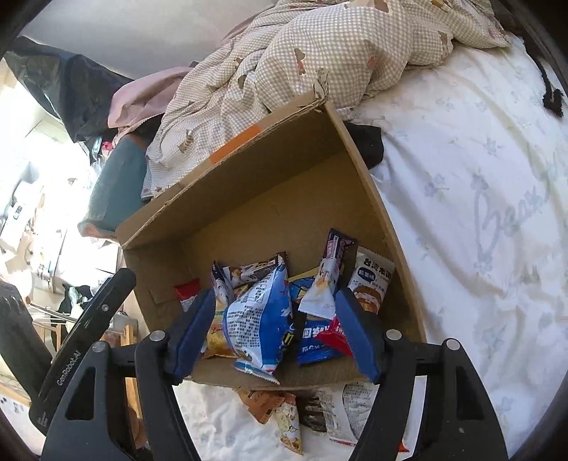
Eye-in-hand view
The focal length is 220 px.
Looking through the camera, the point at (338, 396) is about 138 millimeters away.
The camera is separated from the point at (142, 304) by 228 millimeters.
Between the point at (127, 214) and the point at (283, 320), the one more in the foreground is the point at (283, 320).
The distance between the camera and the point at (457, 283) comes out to 149 millimeters.
